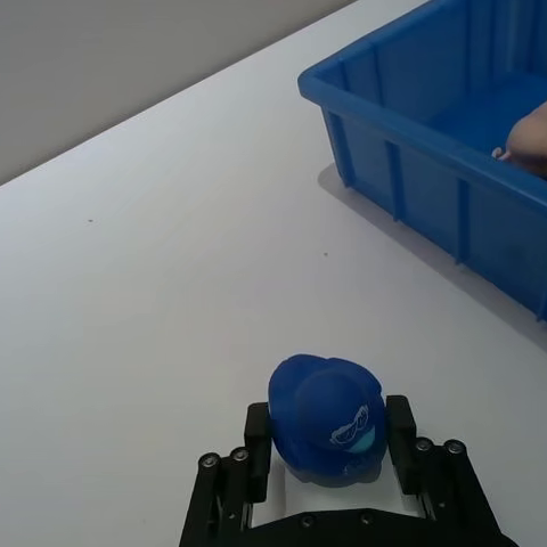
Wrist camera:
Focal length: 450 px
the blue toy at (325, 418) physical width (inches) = 1.7
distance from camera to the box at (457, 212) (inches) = 7.5
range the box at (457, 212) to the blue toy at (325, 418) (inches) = 4.1
